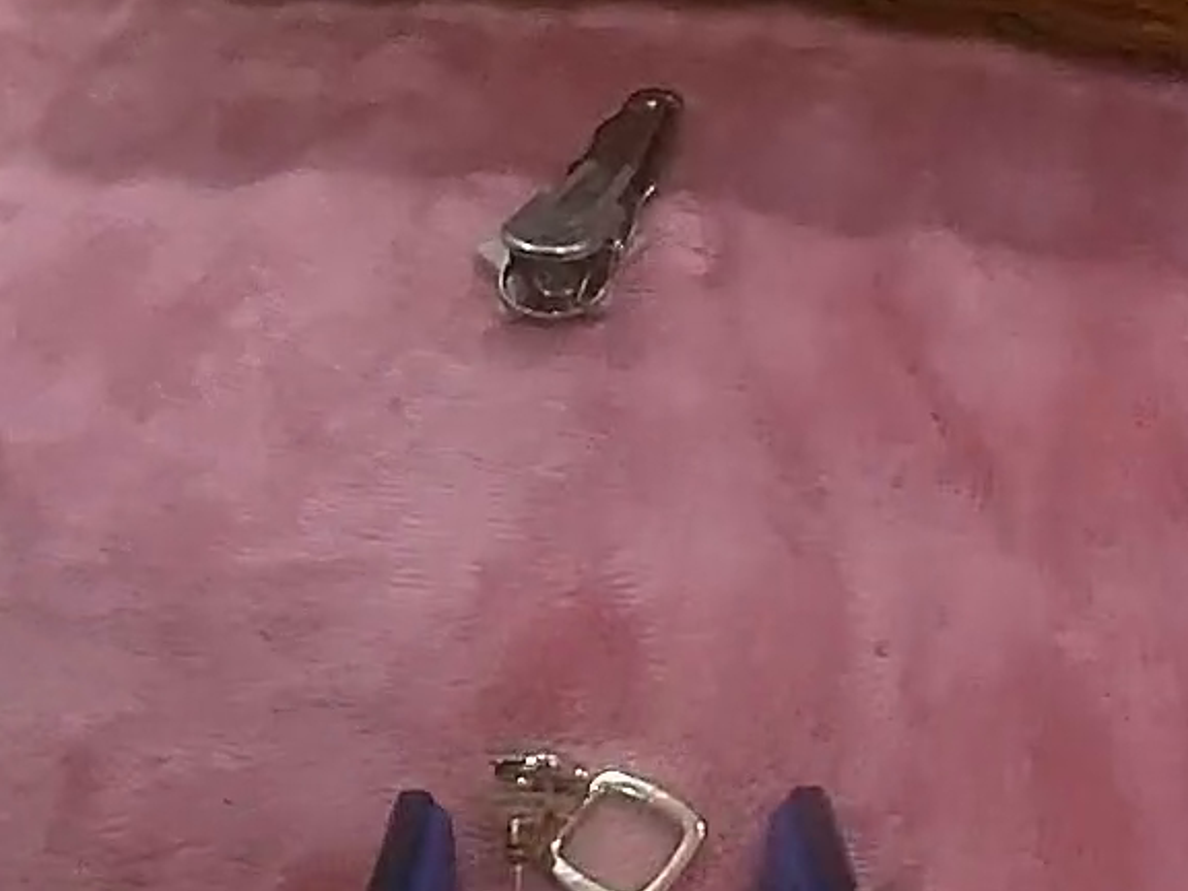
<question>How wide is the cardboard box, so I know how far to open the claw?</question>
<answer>No cardboard box in this image.</answer>
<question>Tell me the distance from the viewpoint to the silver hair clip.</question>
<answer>17.7 cm.</answer>
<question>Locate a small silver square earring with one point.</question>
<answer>column 615, row 838</answer>
